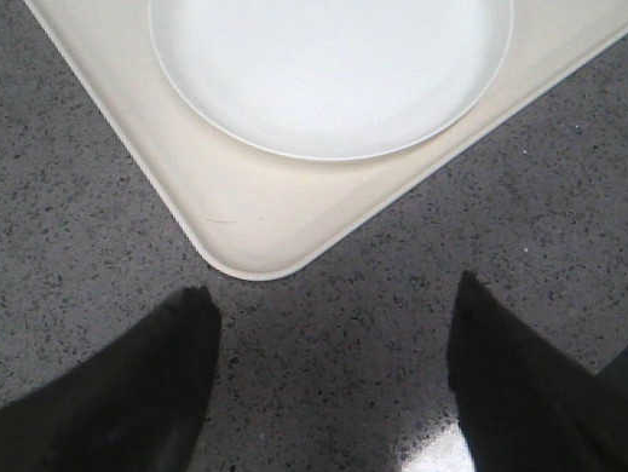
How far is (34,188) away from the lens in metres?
0.29

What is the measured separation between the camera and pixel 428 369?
0.26 meters

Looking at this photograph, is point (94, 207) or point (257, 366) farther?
point (94, 207)

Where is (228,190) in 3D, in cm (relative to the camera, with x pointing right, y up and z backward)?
(-4.1, 2.2, -28.5)

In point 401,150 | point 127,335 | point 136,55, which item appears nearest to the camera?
point 127,335

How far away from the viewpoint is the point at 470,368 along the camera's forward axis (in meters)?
0.11

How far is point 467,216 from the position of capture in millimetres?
278

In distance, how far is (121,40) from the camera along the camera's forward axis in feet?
1.03

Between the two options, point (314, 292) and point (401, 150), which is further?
point (401, 150)

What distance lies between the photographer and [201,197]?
284mm

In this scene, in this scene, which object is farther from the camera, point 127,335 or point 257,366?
point 257,366

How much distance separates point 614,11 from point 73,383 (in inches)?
13.12

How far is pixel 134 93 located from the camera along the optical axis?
0.30 m

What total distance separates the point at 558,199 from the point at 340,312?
0.385 feet

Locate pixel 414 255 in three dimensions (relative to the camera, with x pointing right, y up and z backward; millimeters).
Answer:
(46, -9, -273)

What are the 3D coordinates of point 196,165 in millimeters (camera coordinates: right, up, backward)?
(-57, 35, -289)

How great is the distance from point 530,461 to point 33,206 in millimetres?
263

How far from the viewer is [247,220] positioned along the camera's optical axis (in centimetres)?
27.9

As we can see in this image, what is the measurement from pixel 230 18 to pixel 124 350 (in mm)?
262

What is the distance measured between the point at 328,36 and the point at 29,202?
0.557 ft

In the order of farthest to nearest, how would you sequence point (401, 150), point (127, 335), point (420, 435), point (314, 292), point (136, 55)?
point (136, 55) → point (401, 150) → point (314, 292) → point (420, 435) → point (127, 335)

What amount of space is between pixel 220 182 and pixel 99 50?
10.3 cm

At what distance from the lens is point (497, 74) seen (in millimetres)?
302
